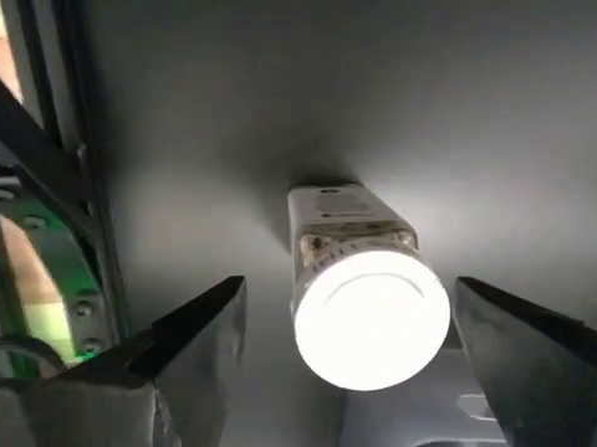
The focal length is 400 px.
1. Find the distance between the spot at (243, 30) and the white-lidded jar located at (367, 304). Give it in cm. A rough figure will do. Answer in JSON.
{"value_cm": 14}
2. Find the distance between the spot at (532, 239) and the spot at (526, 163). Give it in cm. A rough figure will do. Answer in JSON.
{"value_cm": 4}
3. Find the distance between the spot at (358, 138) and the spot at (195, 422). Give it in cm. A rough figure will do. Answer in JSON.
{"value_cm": 16}
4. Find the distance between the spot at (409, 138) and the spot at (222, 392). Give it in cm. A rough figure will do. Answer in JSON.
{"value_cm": 16}
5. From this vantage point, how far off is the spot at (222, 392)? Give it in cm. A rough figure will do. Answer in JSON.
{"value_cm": 8}
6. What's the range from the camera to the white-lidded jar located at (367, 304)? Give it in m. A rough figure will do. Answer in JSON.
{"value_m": 0.11}
